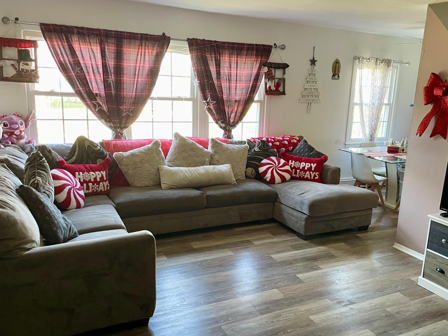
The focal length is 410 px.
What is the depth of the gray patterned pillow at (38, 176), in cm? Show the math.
Edges: (39, 151), (51, 202)
Real span ≈ 38.2 cm
Span in the image = √((51 - 39)² + (202 - 151)²) = 52 px
Distance = focal length × real span / span in the image = 410 × 38.2 / 52 = 301.2 cm
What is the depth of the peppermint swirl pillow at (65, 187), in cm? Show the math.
Edges: (62, 169), (62, 210)
Real span ≈ 34.6 cm
Span in the image = 210 - 169 = 41 px
Distance = focal length × real span / span in the image = 410 × 34.6 / 41 = 346.0 cm
